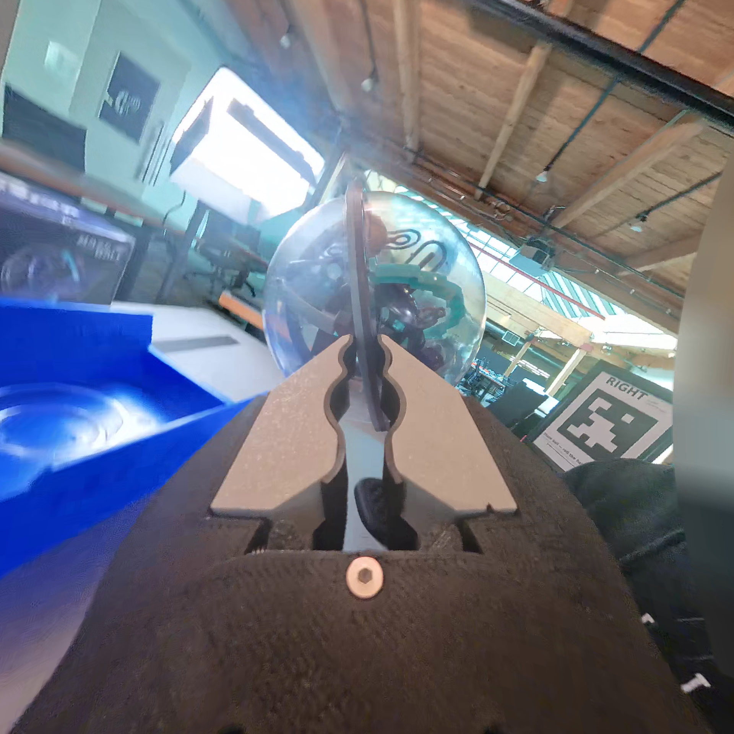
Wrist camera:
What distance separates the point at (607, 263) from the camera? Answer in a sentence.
Measured from the camera, the point at (607, 263) is 4.80 meters away.
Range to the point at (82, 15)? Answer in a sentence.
The point at (82, 15) is at a depth of 3.22 meters.
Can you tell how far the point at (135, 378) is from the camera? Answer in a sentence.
In camera coordinates, the point at (135, 378) has a depth of 0.45 meters.
